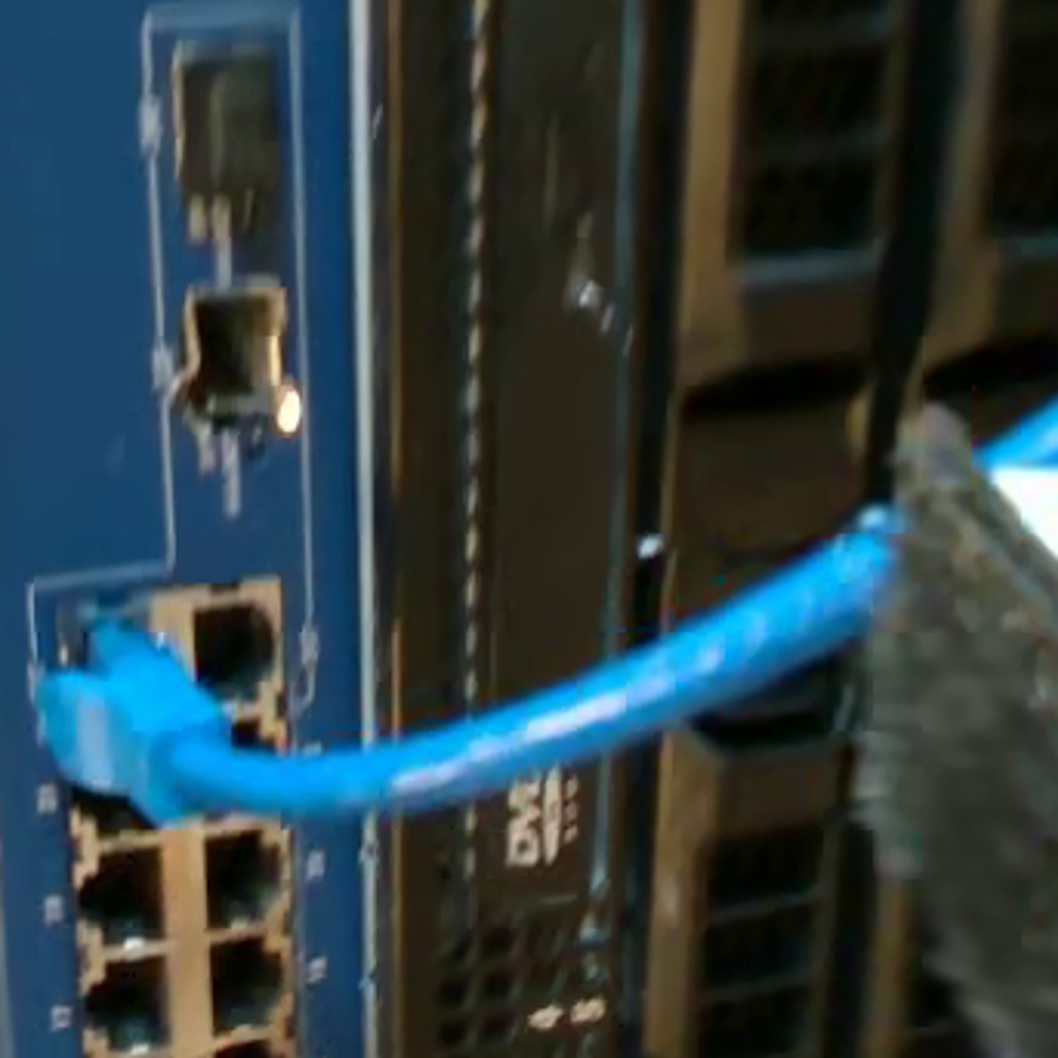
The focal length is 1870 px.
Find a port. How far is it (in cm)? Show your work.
Location: (124, 1007)
Opposite edges: (123, 964), (128, 1056)
Size in the image = sqrt((128 - 123)^2 + (1056 - 964)^2) = 92 px
Physical size: about 1.2 cm
Depth = focal length * physical size / size in the image = 1870 * 1.2 / 92 = 24.4 cm
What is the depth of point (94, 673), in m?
0.201
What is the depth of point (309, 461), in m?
0.205
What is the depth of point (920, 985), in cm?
23.3
